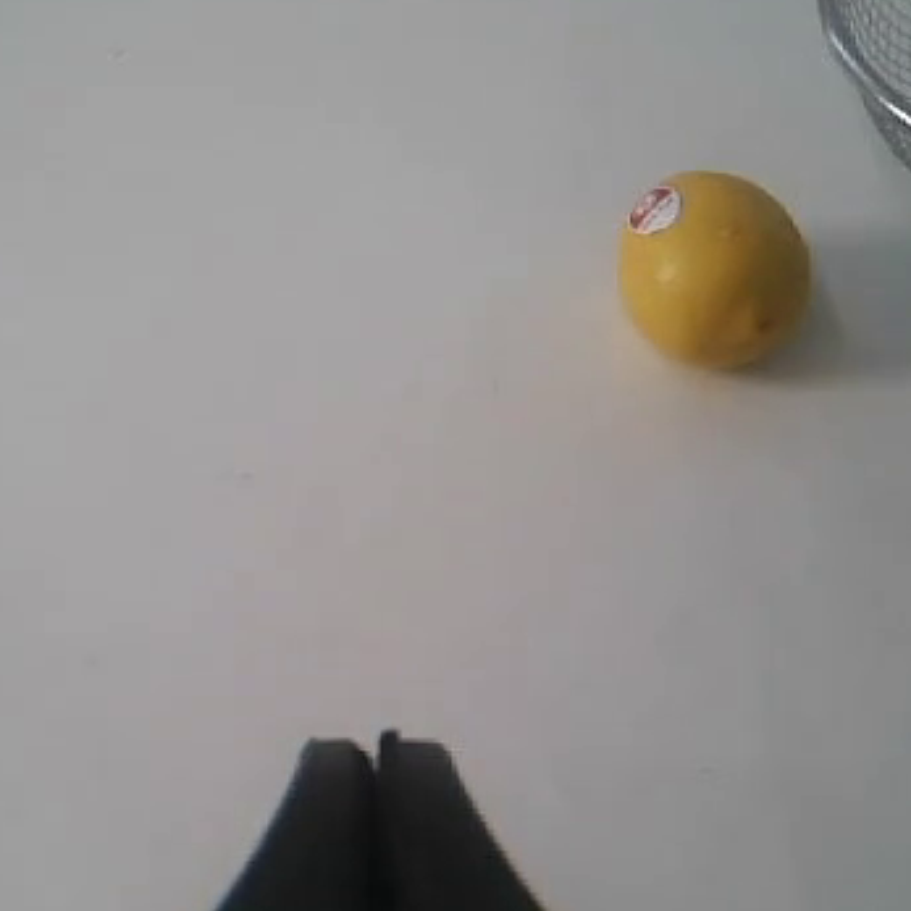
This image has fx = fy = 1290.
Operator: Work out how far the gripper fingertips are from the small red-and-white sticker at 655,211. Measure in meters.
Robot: 0.315
